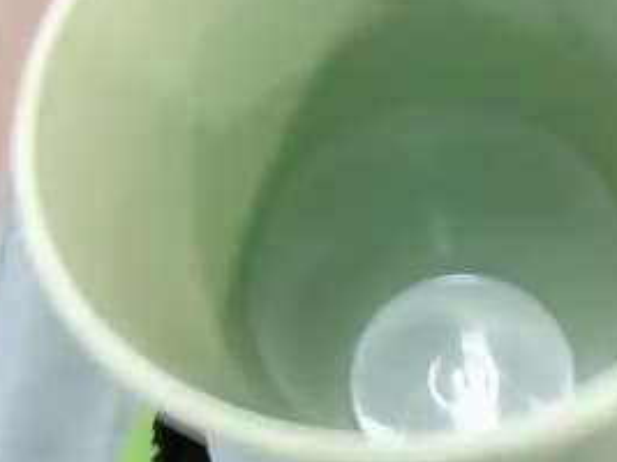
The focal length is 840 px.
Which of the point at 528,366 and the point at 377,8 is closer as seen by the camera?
the point at 377,8

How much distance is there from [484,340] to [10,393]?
16.7cm

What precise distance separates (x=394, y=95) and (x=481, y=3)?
24 millimetres

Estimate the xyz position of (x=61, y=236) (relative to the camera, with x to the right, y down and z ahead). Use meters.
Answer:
(-0.030, 0.001, 0.097)

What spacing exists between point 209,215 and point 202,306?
0.56 inches

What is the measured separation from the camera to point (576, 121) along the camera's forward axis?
0.130 meters

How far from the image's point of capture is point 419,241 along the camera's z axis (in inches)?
6.51

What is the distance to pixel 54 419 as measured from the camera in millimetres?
254

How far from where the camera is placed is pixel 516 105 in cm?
13.6

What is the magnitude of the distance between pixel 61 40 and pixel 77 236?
0.025 meters

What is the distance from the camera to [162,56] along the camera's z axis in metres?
0.116

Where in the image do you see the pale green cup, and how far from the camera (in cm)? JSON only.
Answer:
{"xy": [419, 135], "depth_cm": 14.6}

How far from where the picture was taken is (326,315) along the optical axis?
0.539 feet

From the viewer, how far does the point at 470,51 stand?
5.15 inches

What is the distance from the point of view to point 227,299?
0.453ft

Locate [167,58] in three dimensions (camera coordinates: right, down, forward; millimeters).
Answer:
(-21, -24, 117)

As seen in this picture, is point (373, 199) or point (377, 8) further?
point (373, 199)
